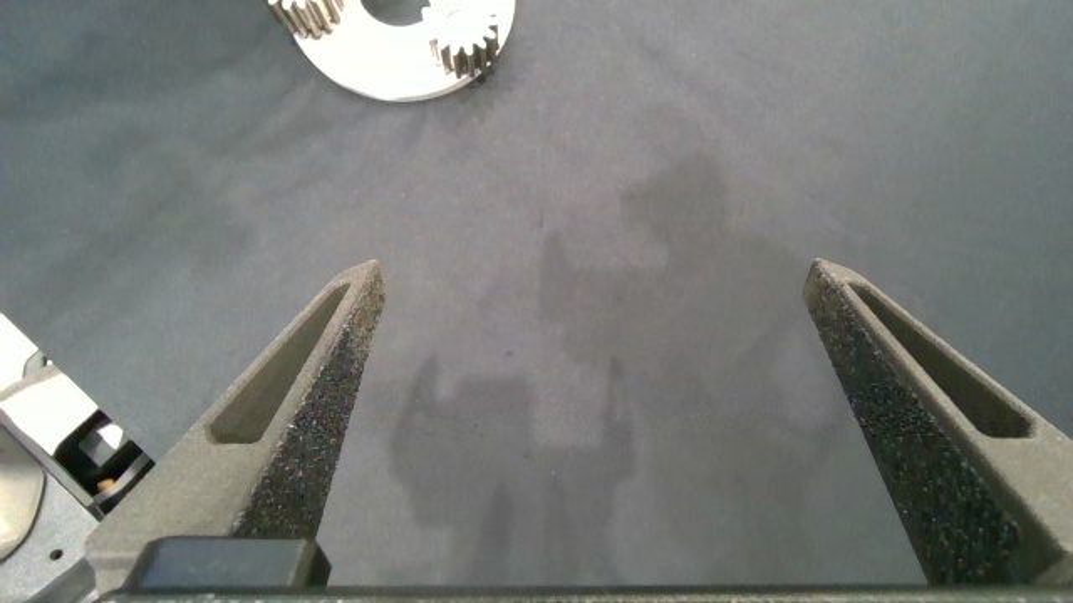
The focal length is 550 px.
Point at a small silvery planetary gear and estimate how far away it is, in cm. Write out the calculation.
Position in the image: (371, 52)
Opposite edges: (302, 51), (500, 51)
Apparent size = 500 - 302 = 198 px
Actual size ~ 11.7 cm
Distance = focal length * actual size / apparent size = 550 * 11.7 / 198 = 32.5 cm
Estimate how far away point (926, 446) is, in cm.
8.4
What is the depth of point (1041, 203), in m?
0.349
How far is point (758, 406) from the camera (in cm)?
31.8
